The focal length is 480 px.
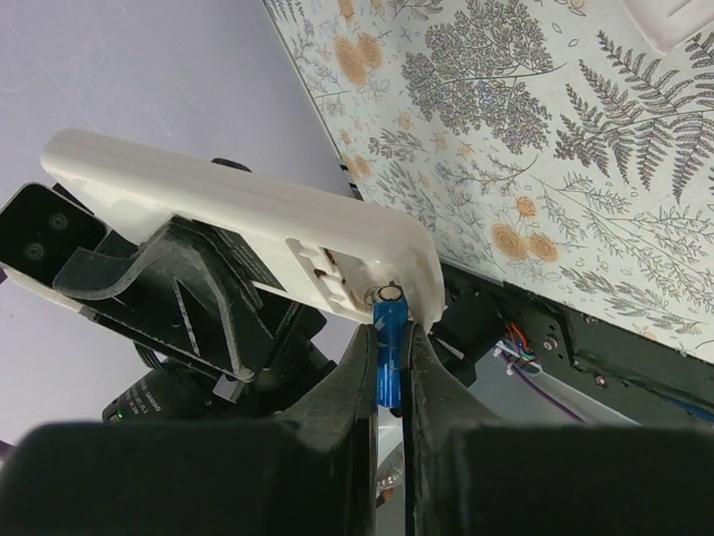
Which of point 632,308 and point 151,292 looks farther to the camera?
point 632,308

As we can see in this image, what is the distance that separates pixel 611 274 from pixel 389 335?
269mm

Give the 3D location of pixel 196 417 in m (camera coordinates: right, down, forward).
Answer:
(-0.093, 0.087, 0.288)

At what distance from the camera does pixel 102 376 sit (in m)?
0.640

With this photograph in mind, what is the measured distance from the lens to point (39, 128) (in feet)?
1.753

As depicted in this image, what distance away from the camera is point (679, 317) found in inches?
11.99

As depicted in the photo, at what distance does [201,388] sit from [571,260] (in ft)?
0.912

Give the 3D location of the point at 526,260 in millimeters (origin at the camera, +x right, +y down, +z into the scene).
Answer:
(148, -6, 412)

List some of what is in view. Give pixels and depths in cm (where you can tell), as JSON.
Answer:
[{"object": "remote", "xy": [252, 223], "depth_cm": 12.6}, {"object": "blue battery", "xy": [391, 352]}]

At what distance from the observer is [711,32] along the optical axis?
193 millimetres

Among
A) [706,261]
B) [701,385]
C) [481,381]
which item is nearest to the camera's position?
[706,261]

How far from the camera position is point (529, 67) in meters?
0.283

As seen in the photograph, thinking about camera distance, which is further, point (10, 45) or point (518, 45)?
point (10, 45)

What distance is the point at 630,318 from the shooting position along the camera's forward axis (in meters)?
0.346

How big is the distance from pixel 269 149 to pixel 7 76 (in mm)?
278

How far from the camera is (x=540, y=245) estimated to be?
1.255 ft

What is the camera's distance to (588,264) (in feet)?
1.142

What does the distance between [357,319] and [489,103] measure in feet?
0.772
